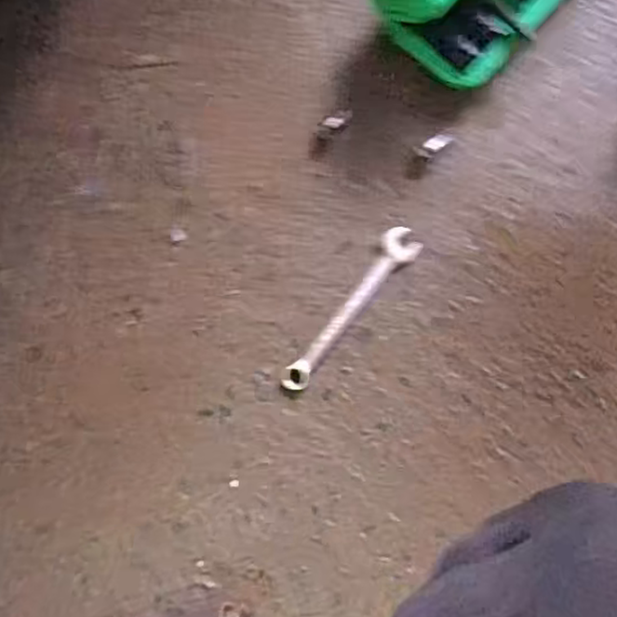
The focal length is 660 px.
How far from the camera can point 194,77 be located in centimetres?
54.9

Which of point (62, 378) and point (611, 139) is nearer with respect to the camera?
point (611, 139)

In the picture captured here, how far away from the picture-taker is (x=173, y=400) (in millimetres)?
553

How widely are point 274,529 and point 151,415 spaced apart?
13.1 cm

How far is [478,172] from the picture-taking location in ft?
1.62

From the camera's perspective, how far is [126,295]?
1.839ft

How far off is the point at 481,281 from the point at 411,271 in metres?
0.05

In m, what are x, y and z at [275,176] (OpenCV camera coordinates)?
(-0.026, -0.107, 0.530)

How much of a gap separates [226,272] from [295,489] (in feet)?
0.57

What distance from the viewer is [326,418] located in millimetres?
521

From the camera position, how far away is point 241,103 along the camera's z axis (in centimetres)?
53.9

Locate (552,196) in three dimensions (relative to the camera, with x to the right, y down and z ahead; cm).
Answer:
(18.6, -8.5, 48.4)

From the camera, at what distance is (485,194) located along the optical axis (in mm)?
494

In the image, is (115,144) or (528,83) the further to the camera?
(115,144)

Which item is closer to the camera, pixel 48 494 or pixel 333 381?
pixel 333 381

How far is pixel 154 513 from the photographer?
0.55m

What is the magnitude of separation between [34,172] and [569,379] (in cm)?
46.0

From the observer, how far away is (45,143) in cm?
56.8

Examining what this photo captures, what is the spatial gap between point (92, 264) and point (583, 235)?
39.3 cm

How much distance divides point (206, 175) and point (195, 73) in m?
0.09

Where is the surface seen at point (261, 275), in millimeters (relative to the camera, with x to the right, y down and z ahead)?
(-36, -28, 533)
